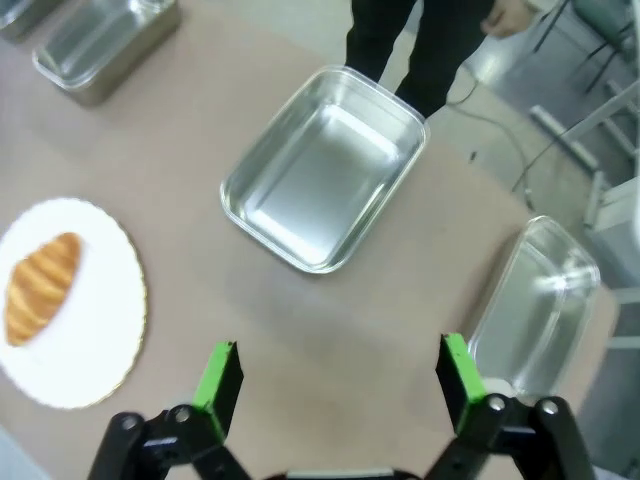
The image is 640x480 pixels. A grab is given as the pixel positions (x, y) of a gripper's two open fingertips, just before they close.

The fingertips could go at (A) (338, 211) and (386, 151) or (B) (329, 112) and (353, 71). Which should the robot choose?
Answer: B

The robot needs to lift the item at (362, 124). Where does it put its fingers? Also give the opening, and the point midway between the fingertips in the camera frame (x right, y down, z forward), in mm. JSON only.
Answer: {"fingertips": [[321, 173], [404, 187]], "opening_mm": 87, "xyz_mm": [44, -69, 364]}

